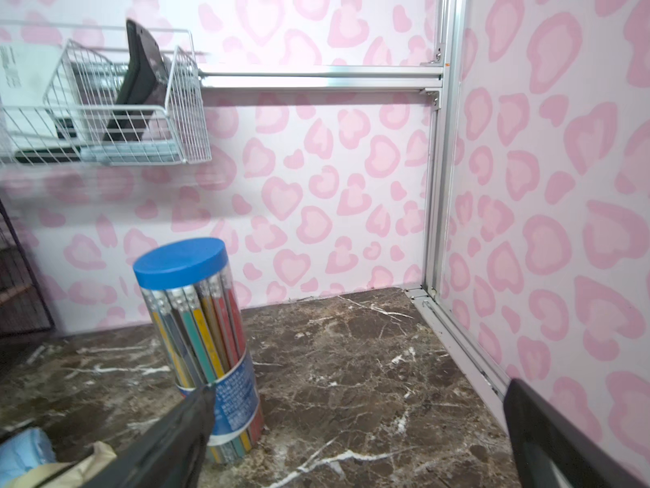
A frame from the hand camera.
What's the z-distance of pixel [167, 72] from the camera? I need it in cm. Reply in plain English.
36.9 centimetres from the camera.
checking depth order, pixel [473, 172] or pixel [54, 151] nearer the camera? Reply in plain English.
The closer one is pixel [54, 151].
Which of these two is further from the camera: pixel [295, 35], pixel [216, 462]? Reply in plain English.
Pixel [295, 35] is further away.
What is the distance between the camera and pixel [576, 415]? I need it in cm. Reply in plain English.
Depth: 29.7 centimetres.
